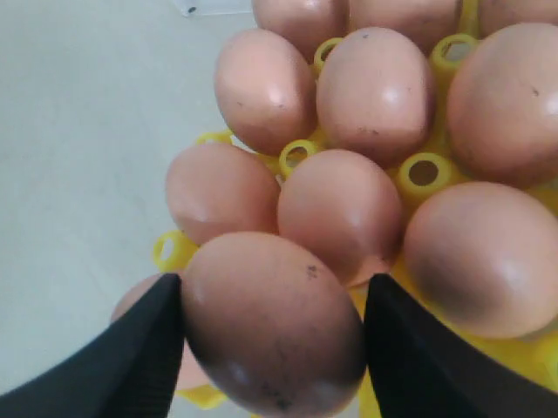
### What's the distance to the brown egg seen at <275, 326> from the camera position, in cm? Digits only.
9.5

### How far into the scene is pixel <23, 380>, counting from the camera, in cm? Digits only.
25.4

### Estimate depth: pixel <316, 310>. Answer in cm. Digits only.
9.8

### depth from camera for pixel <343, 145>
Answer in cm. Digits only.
15.1

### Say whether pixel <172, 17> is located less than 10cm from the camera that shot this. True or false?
false

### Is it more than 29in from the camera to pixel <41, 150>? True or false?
false

